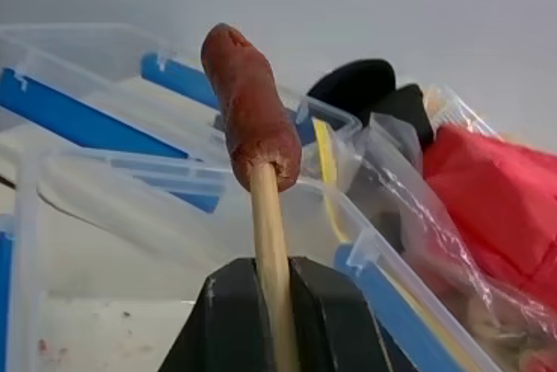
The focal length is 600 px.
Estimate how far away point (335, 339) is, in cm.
6.9
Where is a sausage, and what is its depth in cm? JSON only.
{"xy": [261, 133], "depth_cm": 12.0}
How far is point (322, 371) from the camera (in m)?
0.067
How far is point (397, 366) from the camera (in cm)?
6.9
